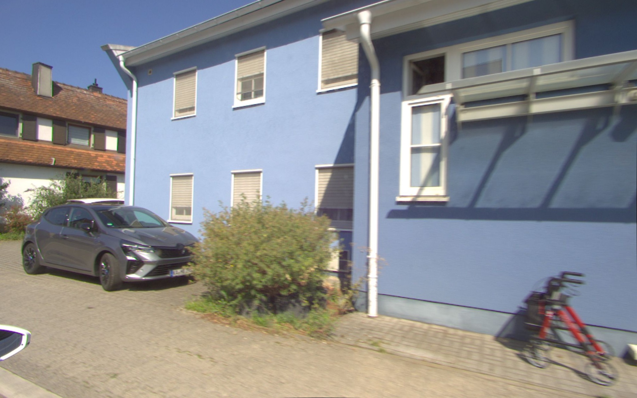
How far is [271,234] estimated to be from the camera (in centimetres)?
417

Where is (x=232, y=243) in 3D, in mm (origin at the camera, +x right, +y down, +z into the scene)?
(-1098, 475, 4128)

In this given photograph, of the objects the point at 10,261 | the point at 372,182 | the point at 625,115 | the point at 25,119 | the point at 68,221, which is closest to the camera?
the point at 625,115

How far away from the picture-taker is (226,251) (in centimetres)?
416

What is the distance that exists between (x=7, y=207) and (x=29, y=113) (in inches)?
168

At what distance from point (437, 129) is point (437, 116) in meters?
0.17

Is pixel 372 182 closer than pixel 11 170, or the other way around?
pixel 372 182

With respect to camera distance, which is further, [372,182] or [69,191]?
[69,191]

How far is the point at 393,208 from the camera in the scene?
4.43 metres

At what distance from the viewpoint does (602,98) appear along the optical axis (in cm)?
338

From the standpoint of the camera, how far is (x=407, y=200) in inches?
170

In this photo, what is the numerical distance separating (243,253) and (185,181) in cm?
548

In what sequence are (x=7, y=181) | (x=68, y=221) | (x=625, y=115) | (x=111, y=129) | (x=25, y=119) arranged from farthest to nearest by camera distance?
(x=111, y=129) > (x=25, y=119) > (x=7, y=181) > (x=68, y=221) > (x=625, y=115)

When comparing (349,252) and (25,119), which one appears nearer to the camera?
(349,252)

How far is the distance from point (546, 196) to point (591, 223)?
0.48m

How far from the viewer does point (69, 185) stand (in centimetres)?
1447

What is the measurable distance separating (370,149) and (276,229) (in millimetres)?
1709

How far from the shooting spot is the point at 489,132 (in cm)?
389

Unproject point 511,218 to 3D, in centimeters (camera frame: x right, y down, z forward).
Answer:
(221, 14, 374)

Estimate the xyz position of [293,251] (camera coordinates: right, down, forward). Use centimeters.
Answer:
(-31, 55, 402)

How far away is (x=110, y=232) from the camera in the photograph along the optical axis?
5.57m

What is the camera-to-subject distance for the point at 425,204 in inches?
167

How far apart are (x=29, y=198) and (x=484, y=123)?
18144 mm
